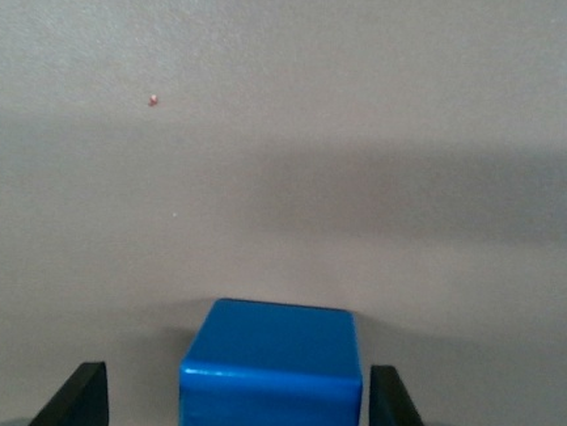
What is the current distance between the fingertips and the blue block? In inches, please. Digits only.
1.2
